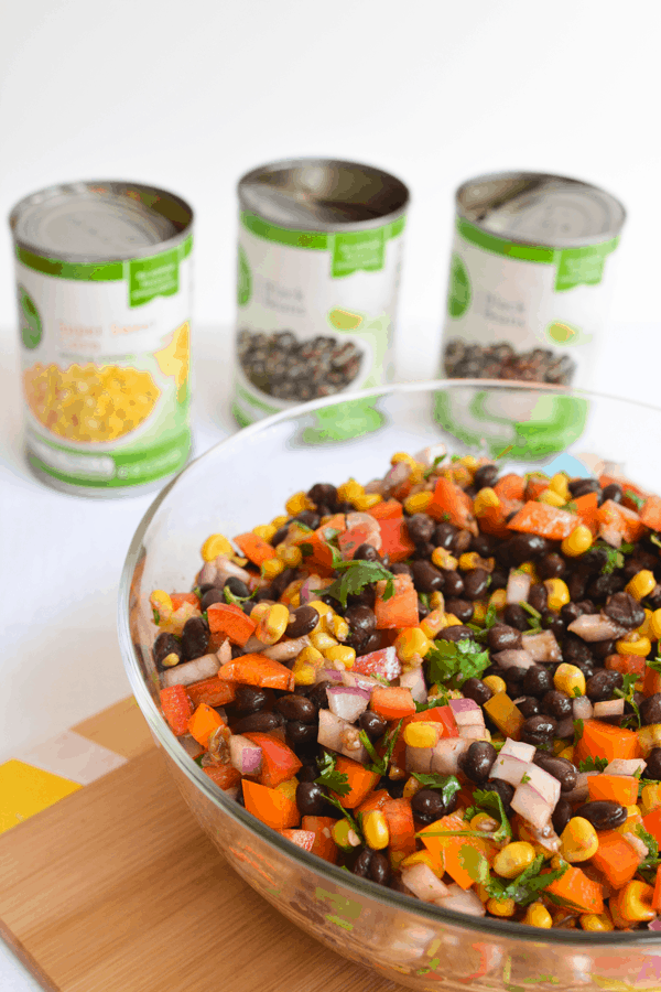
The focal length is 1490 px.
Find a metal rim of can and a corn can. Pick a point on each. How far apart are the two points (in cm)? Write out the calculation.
Metal rim of can: pixel (115, 191), depth ~ 58.6 cm
Corn can: pixel (105, 335), depth ~ 56.5 cm
Difference in the image plane ~ 5.9 cm
Depth difference = 58.6 - 56.5 = 2.1 cm
Distance = sqrt(difference in the image plane**2 + depth difference**2) = sqrt(5.9**2 + 2.1**2) = 6.3 cm
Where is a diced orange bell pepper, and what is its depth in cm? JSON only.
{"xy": [258, 672], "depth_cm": 45.2}
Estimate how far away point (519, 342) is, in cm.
62.4
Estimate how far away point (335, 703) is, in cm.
44.3
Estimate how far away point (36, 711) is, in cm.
52.7
